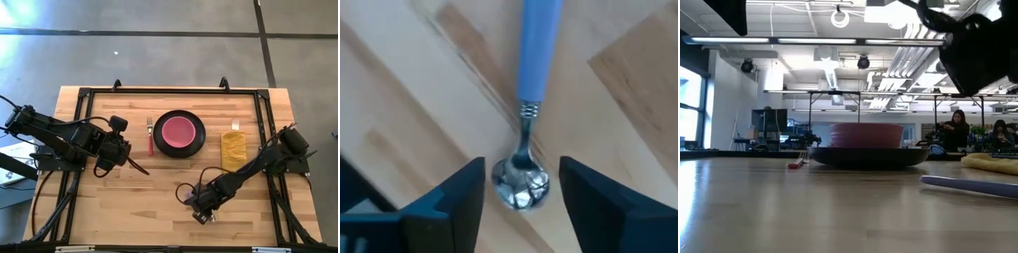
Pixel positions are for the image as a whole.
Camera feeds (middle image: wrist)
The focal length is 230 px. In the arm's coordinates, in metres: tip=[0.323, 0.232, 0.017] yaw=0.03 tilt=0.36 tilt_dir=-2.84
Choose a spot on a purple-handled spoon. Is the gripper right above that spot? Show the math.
Purple-handled spoon: pixel (536, 63)
Spot straight below the gripper: (536, 141)
Offset right in the image ≈ -0.002 m
Offset up in the image ≈ 0.044 m
Image right, in the arm's axes = (cos(yaw), sin(yaw)) = (cos(0.03), sin(0.03)) = (1.000, 0.030)
Image up, in the arm's axes = (-sin(yaw), cos(yaw)) = (-0.030, 1.000)
Move = offset right * image right + offset up * image up = -0.002 * (1.000, 0.030) + 0.044 * (-0.030, 1.000) = (-0.003, 0.044) m
Target = tip + move = (0.323, 0.232) + (-0.003, 0.044) = (0.320, 0.276) m
Length of the move = sqrt((-0.003)^2 + 0.044^2) = 0.044 m
Lined up (within 0.02 m)? 0.044 >= 0.02, so no
